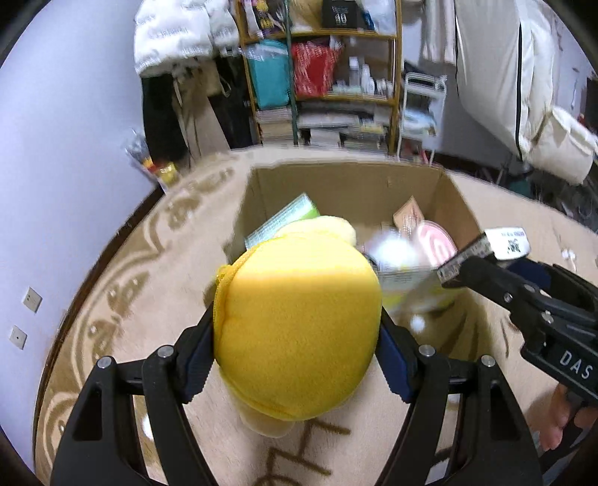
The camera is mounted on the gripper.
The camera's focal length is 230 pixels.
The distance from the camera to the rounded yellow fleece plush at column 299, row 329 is 0.085m.
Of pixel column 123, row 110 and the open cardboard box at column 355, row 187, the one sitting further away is pixel column 123, row 110.
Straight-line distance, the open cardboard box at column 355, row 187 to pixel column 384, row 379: 0.228m.
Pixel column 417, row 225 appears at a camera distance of 0.233m.
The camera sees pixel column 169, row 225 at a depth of 0.393m.
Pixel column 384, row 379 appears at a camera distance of 0.201m.
